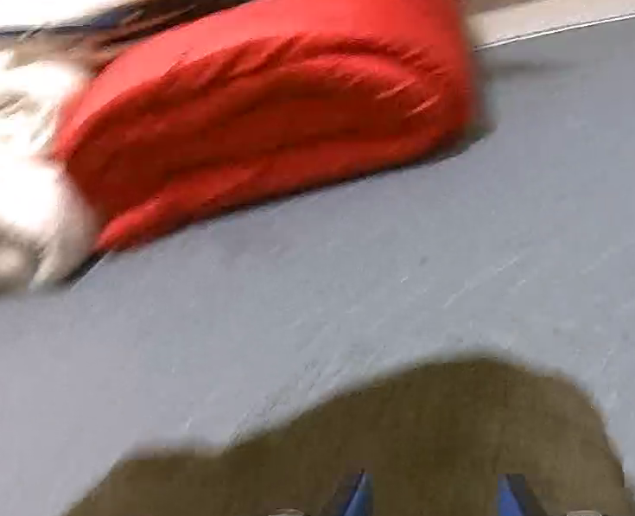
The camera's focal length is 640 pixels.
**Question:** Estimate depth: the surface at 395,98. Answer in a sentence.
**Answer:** The camera is separated from the surface at 395,98 by 71.9 cm.

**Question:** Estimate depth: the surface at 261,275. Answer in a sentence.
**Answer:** The camera is separated from the surface at 261,275 by 63.8 cm.

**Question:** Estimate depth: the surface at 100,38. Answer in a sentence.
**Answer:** The camera is separated from the surface at 100,38 by 91.5 cm.

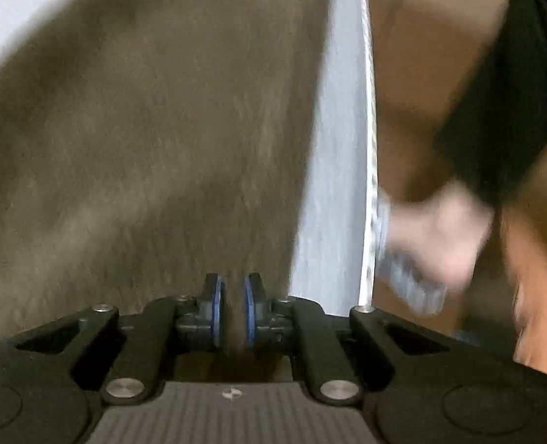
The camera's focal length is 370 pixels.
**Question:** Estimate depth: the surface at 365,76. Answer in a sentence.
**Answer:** The camera is separated from the surface at 365,76 by 26.4 cm.

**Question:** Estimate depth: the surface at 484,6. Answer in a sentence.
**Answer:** The camera is separated from the surface at 484,6 by 108.7 cm.

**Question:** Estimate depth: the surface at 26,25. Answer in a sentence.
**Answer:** The camera is separated from the surface at 26,25 by 25.6 cm.

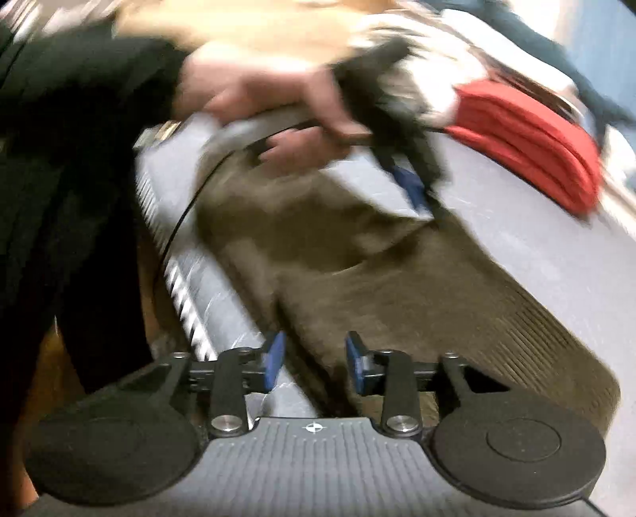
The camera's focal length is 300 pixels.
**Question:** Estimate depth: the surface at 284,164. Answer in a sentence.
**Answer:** The camera is separated from the surface at 284,164 by 24.0 cm.

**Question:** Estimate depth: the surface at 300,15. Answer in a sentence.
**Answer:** The camera is separated from the surface at 300,15 by 86.4 cm.

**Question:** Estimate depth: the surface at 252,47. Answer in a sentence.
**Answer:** The camera is separated from the surface at 252,47 by 87.8 cm.

